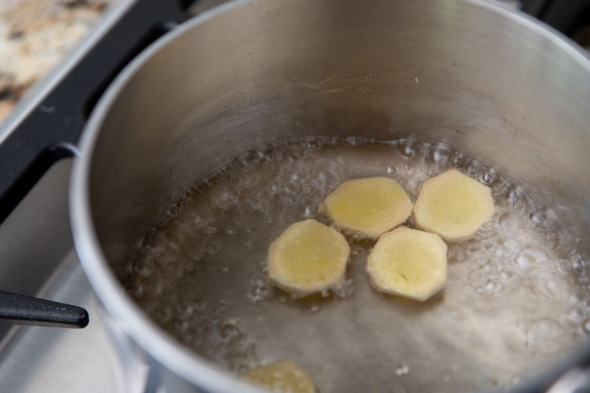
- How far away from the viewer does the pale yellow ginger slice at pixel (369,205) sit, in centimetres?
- 27.6 centimetres
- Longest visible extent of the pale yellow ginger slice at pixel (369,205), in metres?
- 0.027 metres
